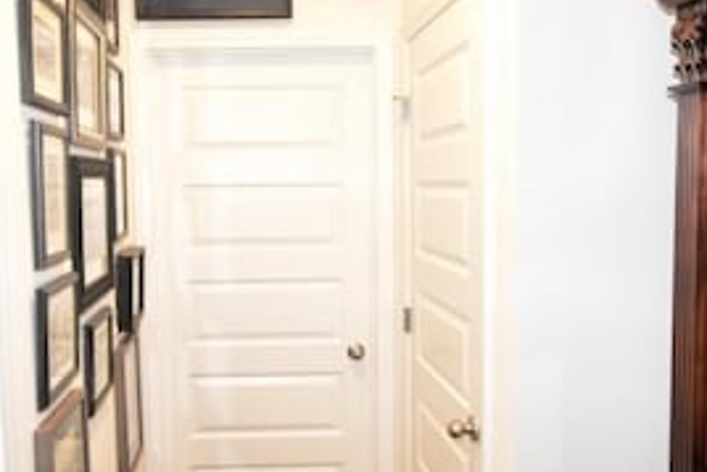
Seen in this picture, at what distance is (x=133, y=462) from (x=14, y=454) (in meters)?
1.32

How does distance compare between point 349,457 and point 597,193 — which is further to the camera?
point 349,457

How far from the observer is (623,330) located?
1576mm

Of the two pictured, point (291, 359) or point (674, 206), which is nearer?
point (674, 206)

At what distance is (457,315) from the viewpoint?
6.67 feet

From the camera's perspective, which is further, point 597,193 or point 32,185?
point 597,193

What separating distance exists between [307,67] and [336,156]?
35 cm

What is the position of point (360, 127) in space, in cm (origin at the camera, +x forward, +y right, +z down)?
(273, 1, -40)

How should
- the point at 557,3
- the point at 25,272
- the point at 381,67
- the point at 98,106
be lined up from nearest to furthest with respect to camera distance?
the point at 25,272
the point at 557,3
the point at 98,106
the point at 381,67

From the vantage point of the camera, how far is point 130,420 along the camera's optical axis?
7.72 feet

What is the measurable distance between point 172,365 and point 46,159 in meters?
1.47

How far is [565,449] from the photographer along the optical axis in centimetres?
158

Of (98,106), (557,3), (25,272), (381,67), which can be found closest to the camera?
(25,272)

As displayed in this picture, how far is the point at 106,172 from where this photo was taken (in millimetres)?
2013

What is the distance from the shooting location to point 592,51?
1.55 meters

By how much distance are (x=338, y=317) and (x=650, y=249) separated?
141cm

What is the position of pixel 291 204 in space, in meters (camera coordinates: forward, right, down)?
(2.73, -0.24, -0.12)

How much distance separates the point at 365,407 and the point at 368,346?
238mm

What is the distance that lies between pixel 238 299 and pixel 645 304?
156 centimetres

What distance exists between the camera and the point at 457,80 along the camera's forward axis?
2.00m

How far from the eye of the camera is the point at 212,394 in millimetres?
2749

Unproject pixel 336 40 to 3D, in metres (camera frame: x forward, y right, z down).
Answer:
(2.65, -0.07, -0.70)

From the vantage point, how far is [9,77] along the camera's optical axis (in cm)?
117
